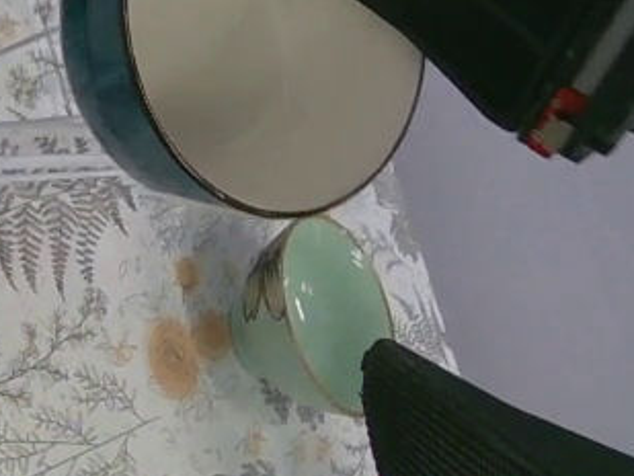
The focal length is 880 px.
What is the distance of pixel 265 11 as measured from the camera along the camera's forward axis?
289mm

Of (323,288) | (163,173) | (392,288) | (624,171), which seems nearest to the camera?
(163,173)

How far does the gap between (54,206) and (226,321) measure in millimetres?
143

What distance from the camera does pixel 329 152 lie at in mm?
278

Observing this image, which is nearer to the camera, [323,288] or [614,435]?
[323,288]

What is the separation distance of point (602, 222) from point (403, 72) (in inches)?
22.33

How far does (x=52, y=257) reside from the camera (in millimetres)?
424

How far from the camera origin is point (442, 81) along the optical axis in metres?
0.861

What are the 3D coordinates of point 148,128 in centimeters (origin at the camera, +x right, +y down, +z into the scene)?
(-4.2, -2.7, 21.8)

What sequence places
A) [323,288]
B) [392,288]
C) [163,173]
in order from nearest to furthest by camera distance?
[163,173]
[323,288]
[392,288]

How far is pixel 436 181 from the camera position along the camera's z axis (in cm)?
87.3

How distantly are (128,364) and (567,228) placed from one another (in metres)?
0.492

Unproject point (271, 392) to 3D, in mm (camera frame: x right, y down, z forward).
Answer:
(-30, 96, 552)

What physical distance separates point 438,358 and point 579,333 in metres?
0.135

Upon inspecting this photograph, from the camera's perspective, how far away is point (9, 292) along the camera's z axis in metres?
0.393

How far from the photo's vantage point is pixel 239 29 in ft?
0.933

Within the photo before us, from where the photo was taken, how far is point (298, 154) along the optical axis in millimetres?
278

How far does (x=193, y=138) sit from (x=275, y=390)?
31.4 cm

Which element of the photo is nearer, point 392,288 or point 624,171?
point 392,288

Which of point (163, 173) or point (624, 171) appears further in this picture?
point (624, 171)

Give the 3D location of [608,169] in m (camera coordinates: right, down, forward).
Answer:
(0.236, -0.058, 0.808)

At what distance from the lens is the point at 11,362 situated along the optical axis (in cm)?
38.3

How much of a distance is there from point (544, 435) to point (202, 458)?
0.395 metres
